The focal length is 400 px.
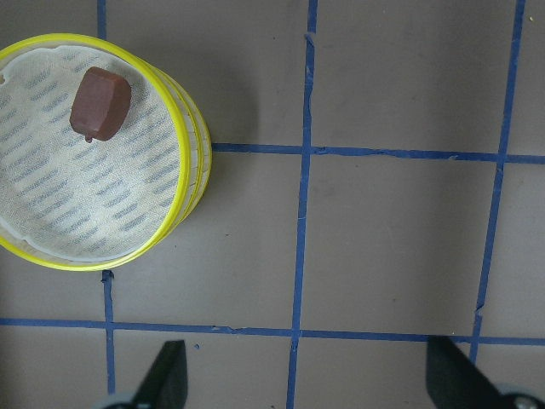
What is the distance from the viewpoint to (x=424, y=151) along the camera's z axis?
47.6 cm

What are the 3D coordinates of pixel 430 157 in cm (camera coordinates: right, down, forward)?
(18.8, -5.7, 47.7)

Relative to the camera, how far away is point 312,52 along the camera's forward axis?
1.503 ft

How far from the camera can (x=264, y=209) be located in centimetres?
49.1

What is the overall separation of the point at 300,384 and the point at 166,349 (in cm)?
44.4

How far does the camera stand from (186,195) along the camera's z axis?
0.376m

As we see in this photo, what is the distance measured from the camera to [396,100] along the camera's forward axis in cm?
46.6

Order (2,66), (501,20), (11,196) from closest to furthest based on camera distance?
(2,66) → (11,196) → (501,20)

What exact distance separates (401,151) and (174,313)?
1.159 feet

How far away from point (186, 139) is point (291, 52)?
0.183m

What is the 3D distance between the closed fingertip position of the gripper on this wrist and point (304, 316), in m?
0.367

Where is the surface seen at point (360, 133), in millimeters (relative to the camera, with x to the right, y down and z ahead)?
(103, -85, 473)

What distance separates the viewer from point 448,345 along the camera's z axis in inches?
5.28

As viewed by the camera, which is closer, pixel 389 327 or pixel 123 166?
pixel 123 166

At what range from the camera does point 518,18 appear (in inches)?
17.65

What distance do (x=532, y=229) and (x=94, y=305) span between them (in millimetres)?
565

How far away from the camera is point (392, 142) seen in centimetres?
47.5

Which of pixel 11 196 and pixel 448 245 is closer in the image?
pixel 11 196

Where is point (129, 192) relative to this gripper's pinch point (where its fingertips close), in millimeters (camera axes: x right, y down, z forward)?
(-159, -69, 241)

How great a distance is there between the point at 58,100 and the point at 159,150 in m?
0.107

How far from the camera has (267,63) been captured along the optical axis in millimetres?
461

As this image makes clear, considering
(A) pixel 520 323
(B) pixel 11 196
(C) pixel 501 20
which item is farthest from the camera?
(A) pixel 520 323

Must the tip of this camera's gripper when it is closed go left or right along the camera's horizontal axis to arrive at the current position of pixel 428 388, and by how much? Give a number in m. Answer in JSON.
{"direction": "right", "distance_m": 0.044}

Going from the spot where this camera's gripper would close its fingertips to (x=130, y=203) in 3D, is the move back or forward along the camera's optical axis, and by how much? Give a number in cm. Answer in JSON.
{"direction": "forward", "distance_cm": 24.2}

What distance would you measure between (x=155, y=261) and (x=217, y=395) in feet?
0.669

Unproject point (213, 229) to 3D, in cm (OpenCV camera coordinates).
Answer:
(-7.6, 3.1, 49.6)

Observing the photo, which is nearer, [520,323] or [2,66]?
[2,66]
